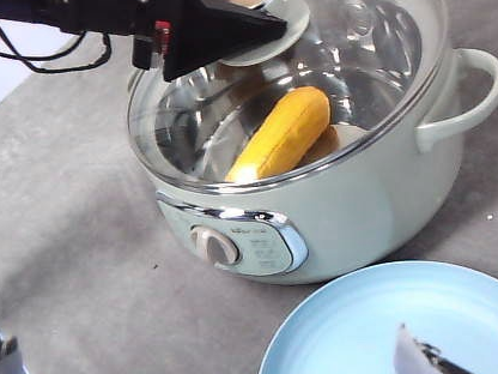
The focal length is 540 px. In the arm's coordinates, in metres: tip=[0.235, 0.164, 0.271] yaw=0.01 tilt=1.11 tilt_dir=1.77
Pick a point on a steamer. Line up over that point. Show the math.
Steamer: pixel (359, 201)
Where the gripper would land: below the image
Offset right in the image ≈ 0.047 m
Offset up in the image ≈ 0.183 m
Image right, in the arm's axes = (cos(yaw), sin(yaw)) = (cos(0.01), sin(0.01)) = (1.000, 0.010)
Image up, in the arm's axes = (-sin(yaw), cos(yaw)) = (-0.010, 1.000)
Move = offset right × image right + offset up × image up = 0.047 × (1.000, 0.010) + 0.183 × (-0.010, 1.000) = (0.045, 0.183) m
Goal = tip + move = (0.235, 0.164) + (0.045, 0.183) = (0.280, 0.347) m
Distance to move = √(0.045² + 0.183²) = 0.188 m
Already lined up (within 0.02 m)? 0.188 ≥ 0.02, so no
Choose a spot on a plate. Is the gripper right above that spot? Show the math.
Plate: pixel (359, 371)
Where the gripper would land: below the image
Offset right in the image ≈ 0.023 m
Offset up in the image ≈ 0.113 m
Image right, in the arm's axes = (cos(yaw), sin(yaw)) = (cos(0.01), sin(0.01)) = (1.000, 0.010)
Image up, in the arm's axes = (-sin(yaw), cos(yaw)) = (-0.010, 1.000)
Move = offset right × image right + offset up × image up = 0.023 × (1.000, 0.010) + 0.113 × (-0.010, 1.000) = (0.022, 0.113) m
Goal = tip + move = (0.235, 0.164) + (0.022, 0.113) = (0.257, 0.277) m
Distance to move = √(0.022² + 0.113²) = 0.115 m
Lined up (within 0.02 m)? 0.115 ≥ 0.02, so no
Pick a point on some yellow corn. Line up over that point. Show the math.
Yellow corn: pixel (281, 130)
Where the gripper would land: below the image
Offset right in the image ≈ 0.001 m
Offset up in the image ≈ 0.286 m
Image right, in the arm's axes = (cos(yaw), sin(yaw)) = (cos(0.01), sin(0.01)) = (1.000, 0.010)
Image up, in the arm's axes = (-sin(yaw), cos(yaw)) = (-0.010, 1.000)
Move = offset right × image right + offset up × image up = 0.001 × (1.000, 0.010) + 0.286 × (-0.010, 1.000) = (-0.002, 0.286) m
Goal = tip + move = (0.235, 0.164) + (-0.002, 0.286) = (0.233, 0.450) m
Distance to move = √((-0.002)² + 0.286²) = 0.286 m
Already lined up (within 0.02 m)? 0.286 ≥ 0.02, so no
